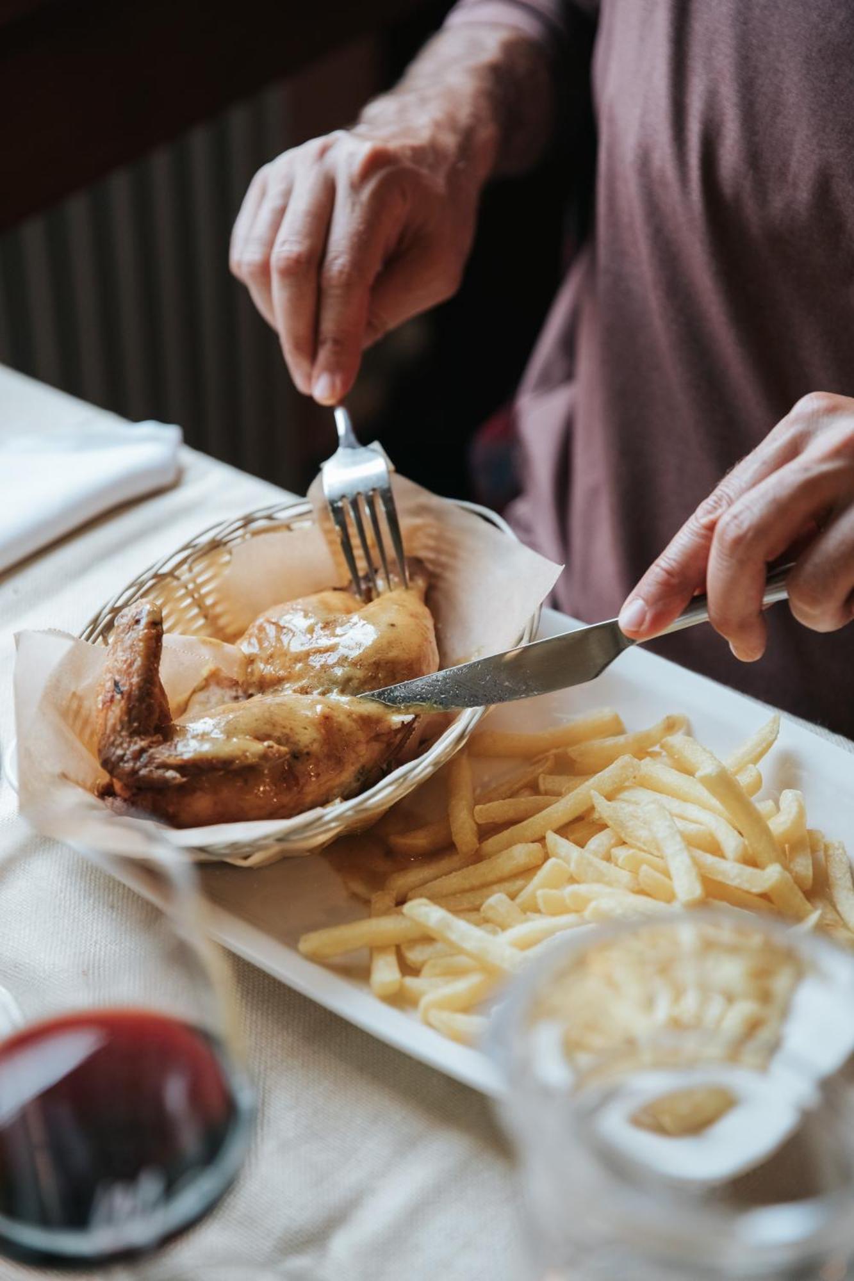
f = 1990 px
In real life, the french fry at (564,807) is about 3 inches long.
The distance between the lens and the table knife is 33 inches.
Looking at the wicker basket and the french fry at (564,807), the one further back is the wicker basket.
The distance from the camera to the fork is 36 inches.
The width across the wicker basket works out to 6 inches.
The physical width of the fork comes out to 1 inch.
